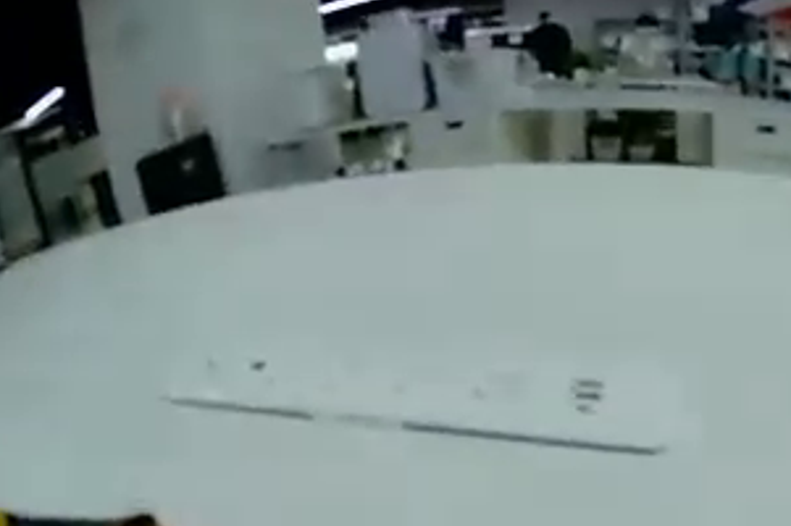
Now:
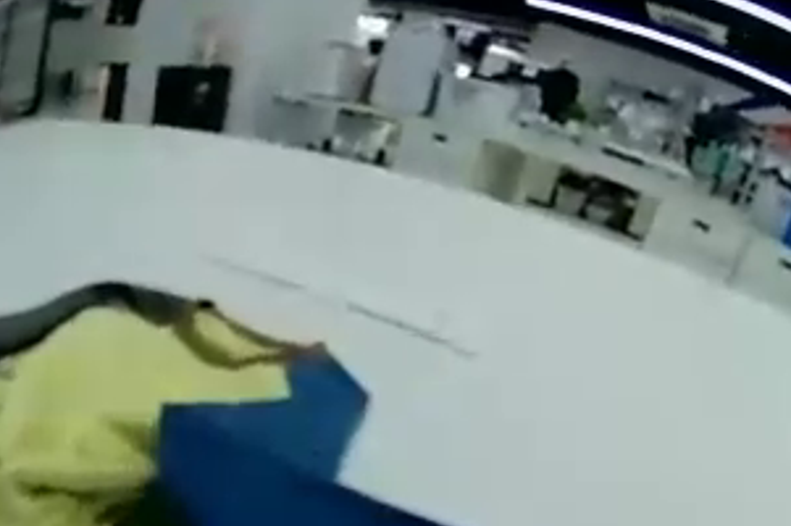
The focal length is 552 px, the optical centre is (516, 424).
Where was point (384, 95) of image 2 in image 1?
[377, 101]
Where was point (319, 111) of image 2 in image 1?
[318, 146]
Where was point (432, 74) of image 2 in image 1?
[419, 65]
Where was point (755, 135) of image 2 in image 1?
[759, 27]
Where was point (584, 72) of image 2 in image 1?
[568, 21]
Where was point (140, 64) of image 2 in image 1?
[118, 166]
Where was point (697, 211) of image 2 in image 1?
[753, 115]
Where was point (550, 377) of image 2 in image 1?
out of view
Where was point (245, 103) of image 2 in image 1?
[237, 162]
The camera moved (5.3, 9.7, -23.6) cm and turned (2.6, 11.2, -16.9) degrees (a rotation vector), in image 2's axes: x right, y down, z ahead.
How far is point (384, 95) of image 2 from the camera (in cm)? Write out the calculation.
In image 1: (377, 101)
Lens distortion: too large to triangulate
Depth ≈ 215.0 cm
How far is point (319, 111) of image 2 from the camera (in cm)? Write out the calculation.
In image 1: (318, 146)
Lens distortion: too large to triangulate
Depth ≈ 259.9 cm
